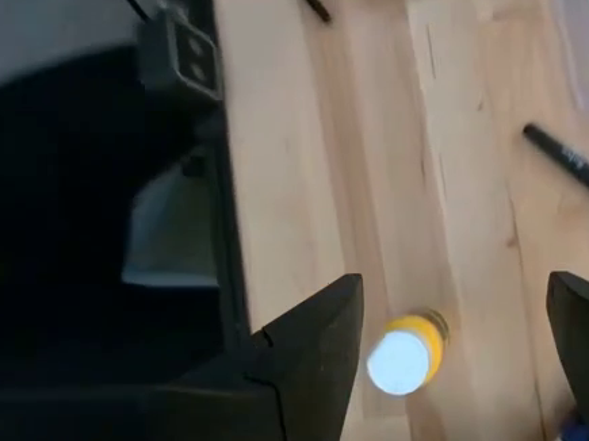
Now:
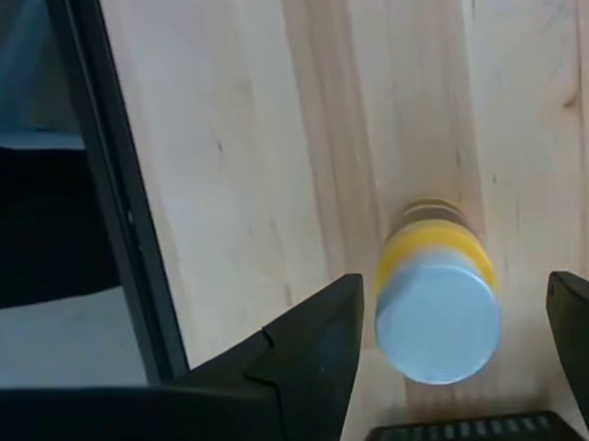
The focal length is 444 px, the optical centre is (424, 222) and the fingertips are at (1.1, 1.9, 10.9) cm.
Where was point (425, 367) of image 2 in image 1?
[395, 388]
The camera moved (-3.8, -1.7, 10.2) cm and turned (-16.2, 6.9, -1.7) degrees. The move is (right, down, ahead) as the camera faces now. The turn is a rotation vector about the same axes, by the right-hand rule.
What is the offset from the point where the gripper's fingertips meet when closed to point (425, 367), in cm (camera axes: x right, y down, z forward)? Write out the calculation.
In image 1: (395, 388)
Lens distortion: small
With the camera's turn undone = (395, 388) rotated by (16.2, -6.9, 1.7) degrees = (341, 255)
Disparity in y = 255 − 367 = -112 px
Pixels from centre = 255 − 222 = 33 px
Depth = (focal length × move down − pixels from centre × move ahead) / disparity = (444 × (-1.7) − 33 × 10.2) / (-112) = (-754.8 − 336.6) / (-112) = -1091.4 / (-112) = 9.7 cm
Right of the camera = (x − centre x) × depth / focal length = (425 − 424) × 9.7 / 444 = 0.0 cm
Down from the camera = (y − centre y) × depth / focal length = (367 − 222) × 9.7 / 444 = 3.2 cm
From the fingertips = (right, down, depth) − fingertips = (0.0, 3.2, 9.7) − (1.1, 1.9, 10.9) = (-1.1, 1.3, -1.2) cm
If I closed now, would that point be between the fingertips? yes
